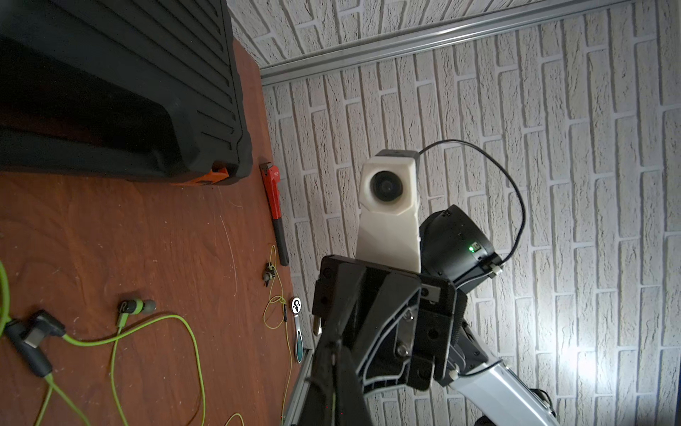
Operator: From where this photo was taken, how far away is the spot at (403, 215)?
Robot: The depth is 16.8cm.
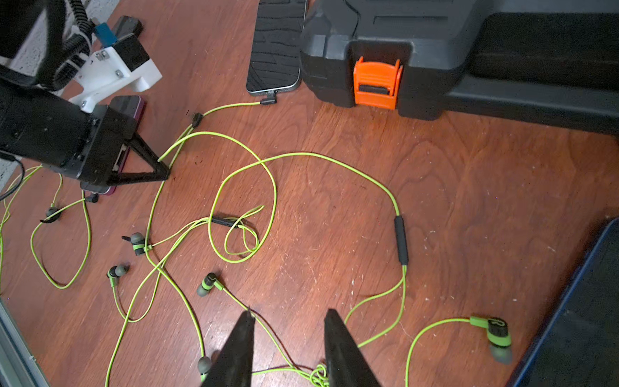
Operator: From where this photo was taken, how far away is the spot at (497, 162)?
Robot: The depth is 20.1cm.
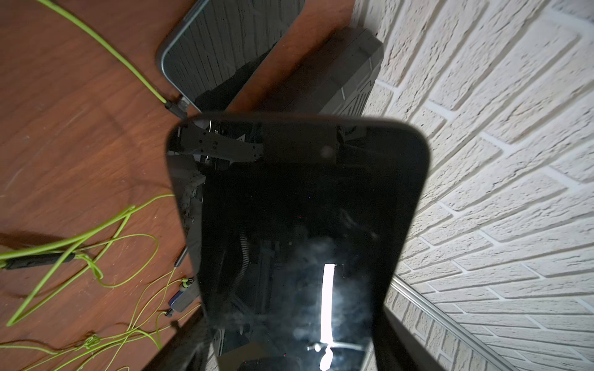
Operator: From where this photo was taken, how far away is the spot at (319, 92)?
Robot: The depth is 24.2cm.
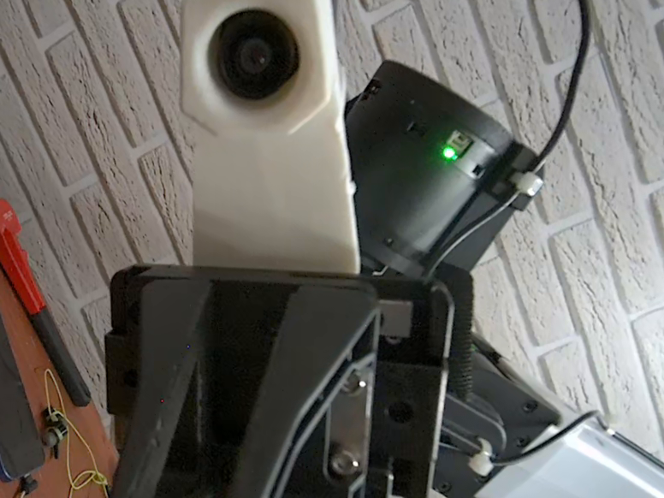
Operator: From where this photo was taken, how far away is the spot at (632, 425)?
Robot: The depth is 75.6cm.
